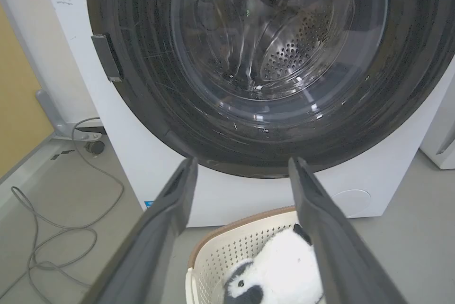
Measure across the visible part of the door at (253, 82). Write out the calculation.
True size ~ 47.4 cm
Opposite edges: (113, 82), (438, 82)
Size in the image = 438 - 113 = 325 px
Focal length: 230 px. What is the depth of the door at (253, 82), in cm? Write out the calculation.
Depth = focal length * true size / size in the image = 230 * 47.4 / 325 = 33.5 cm
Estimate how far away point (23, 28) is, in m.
0.76
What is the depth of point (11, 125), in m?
0.75
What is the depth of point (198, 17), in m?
0.34
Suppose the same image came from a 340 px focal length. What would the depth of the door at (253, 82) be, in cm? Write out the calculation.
Depth = focal length * true size / size in the image = 340 * 47.4 / 325 = 49.6 cm
